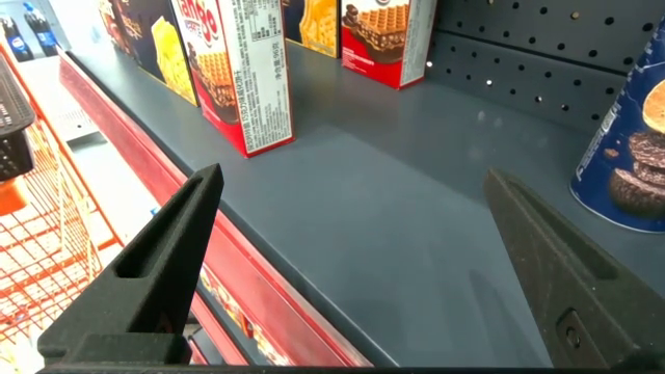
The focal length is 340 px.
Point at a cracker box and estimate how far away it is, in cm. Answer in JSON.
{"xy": [387, 25], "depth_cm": 38.5}
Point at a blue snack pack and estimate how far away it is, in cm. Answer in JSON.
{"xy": [617, 185], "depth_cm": 24.4}
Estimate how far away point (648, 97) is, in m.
0.213
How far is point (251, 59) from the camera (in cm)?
25.7
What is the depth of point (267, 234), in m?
0.242
